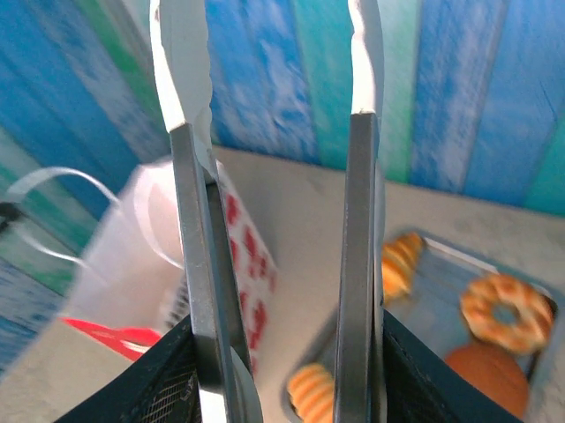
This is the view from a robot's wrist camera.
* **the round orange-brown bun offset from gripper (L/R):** Right 23.1 cm
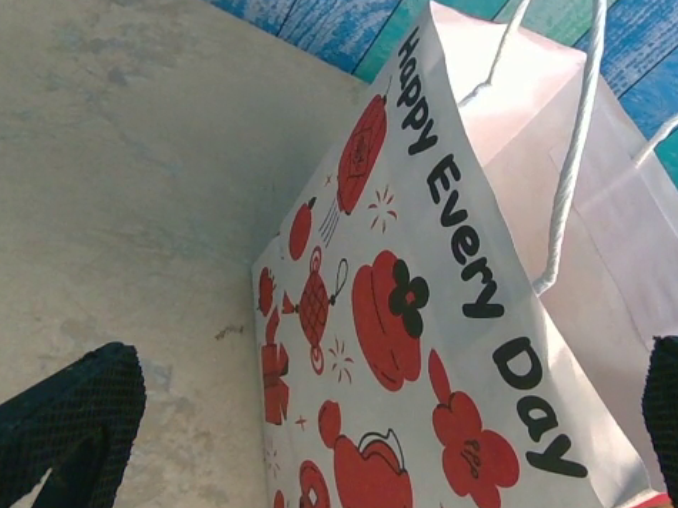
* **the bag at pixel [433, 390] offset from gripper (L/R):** Right 1.5 cm
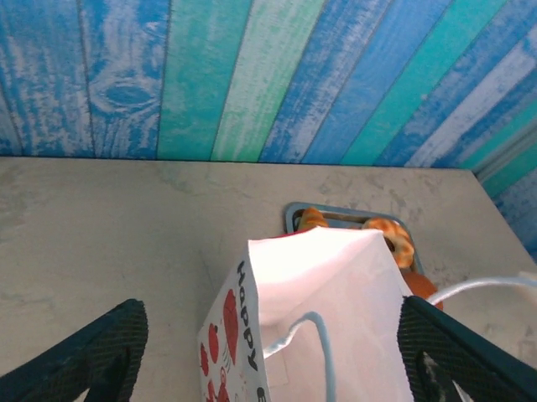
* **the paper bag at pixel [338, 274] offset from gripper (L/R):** Right 5.9 cm
